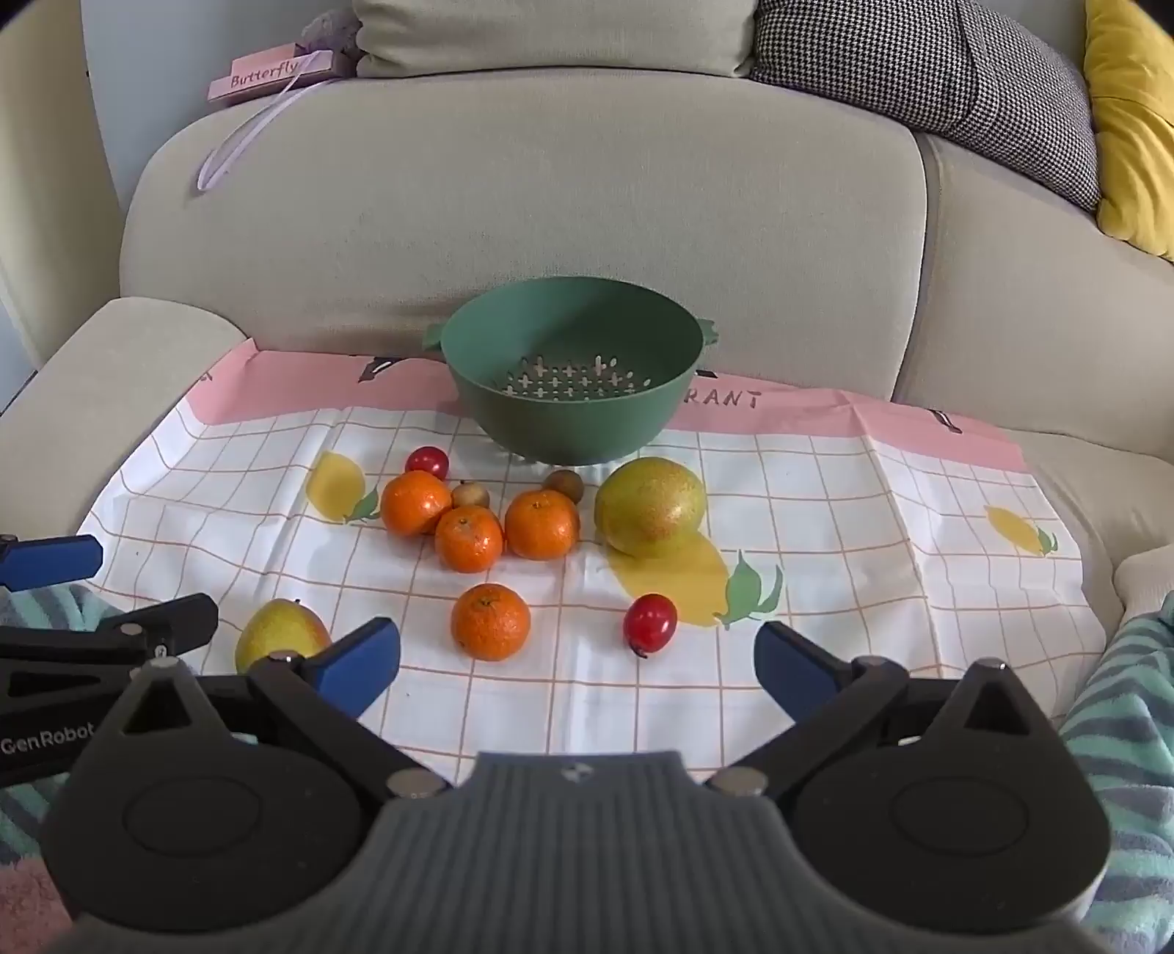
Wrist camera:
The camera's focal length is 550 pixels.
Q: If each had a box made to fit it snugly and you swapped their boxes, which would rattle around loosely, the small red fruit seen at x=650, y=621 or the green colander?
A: The small red fruit
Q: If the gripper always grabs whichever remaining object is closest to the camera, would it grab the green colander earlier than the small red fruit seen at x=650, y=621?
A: No
